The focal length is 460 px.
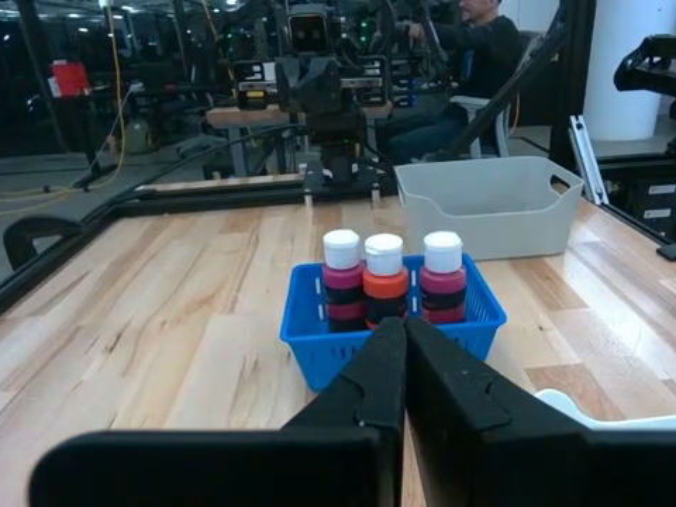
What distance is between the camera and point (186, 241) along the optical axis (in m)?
0.636

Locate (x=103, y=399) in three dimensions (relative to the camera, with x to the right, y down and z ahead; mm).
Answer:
(-177, 110, 353)

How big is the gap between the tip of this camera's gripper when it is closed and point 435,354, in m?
0.026

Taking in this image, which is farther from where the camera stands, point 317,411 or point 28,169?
point 28,169

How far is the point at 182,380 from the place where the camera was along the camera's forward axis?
36.5 centimetres

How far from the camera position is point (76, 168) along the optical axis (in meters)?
4.515

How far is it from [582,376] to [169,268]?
45.4 cm

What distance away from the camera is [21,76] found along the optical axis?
177.27 inches

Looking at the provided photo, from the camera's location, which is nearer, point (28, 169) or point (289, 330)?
point (289, 330)

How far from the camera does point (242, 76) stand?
1.836ft

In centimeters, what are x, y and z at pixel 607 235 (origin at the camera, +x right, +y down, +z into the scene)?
(32.9, -2.1, 53.4)

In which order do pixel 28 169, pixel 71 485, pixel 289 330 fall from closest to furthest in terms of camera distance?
pixel 71 485 → pixel 289 330 → pixel 28 169

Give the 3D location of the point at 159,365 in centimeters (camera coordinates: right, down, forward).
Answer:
(-14.8, 9.3, 38.7)

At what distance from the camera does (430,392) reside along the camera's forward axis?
3.06 inches

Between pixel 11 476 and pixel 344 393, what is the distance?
32.8cm

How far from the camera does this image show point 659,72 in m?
0.755

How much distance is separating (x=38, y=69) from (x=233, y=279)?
462.9 centimetres

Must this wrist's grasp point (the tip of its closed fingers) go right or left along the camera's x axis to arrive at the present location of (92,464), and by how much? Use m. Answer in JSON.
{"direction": "left", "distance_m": 0.036}

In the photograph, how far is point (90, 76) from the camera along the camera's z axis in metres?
4.067

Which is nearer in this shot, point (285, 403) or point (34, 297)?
point (285, 403)

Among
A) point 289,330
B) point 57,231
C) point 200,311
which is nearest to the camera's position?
point 289,330

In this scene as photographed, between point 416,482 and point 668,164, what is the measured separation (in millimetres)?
739

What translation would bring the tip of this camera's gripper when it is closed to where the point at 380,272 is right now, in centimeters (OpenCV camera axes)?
(1.4, -0.7, 21.5)

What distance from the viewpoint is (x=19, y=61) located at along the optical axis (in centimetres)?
443.7

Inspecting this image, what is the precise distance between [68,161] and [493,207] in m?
5.137

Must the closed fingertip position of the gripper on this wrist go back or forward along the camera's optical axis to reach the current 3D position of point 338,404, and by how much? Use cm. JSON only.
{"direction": "back", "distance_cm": 4.4}

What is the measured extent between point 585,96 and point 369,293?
0.577 m
